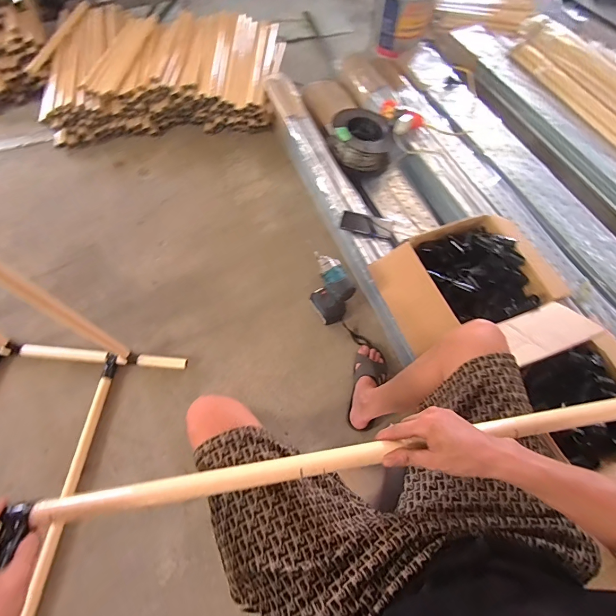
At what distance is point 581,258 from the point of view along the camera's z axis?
3.812 ft

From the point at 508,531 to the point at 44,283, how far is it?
1.319m

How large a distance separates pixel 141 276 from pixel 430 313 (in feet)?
3.020

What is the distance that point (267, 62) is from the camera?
4.739 feet

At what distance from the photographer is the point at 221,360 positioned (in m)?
1.079

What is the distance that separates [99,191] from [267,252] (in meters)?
0.671

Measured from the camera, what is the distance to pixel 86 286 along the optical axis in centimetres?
113.0

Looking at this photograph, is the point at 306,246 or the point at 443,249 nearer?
the point at 443,249

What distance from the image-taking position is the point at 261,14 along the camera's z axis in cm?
183.8

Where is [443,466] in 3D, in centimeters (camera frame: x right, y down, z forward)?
(16.3, 19.1, 42.7)

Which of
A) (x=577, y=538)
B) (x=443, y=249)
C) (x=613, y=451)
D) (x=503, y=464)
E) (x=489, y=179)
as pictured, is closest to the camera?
(x=503, y=464)

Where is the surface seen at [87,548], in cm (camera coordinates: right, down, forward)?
(-51.6, 56.3, 83.2)

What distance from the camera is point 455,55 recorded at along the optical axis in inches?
68.24

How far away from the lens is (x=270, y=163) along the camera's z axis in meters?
1.390

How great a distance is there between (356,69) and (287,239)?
788mm

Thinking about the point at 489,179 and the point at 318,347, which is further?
the point at 489,179

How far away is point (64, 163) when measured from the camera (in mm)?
1349

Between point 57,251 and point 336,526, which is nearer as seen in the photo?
point 336,526

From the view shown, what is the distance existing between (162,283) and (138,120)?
76.8 cm

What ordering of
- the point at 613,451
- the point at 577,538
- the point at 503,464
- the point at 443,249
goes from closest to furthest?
the point at 503,464 → the point at 577,538 → the point at 613,451 → the point at 443,249

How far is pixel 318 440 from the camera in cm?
98.8

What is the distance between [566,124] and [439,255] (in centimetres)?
97.6

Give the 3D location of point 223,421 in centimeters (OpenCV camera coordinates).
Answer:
(-12.1, 16.1, 50.5)
